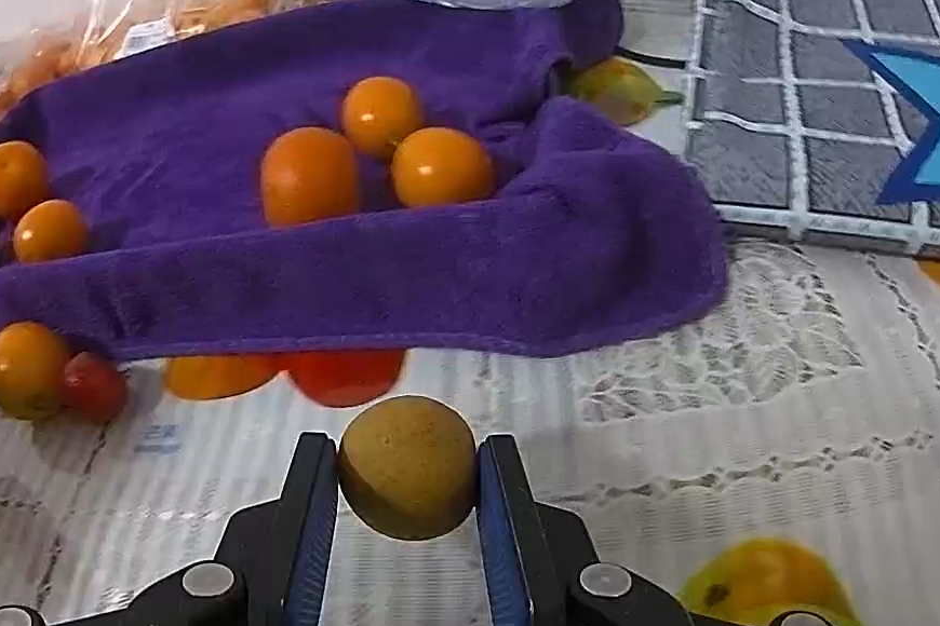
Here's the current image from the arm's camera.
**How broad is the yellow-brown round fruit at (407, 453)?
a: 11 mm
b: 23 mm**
b

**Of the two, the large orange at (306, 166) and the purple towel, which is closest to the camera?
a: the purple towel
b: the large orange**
a

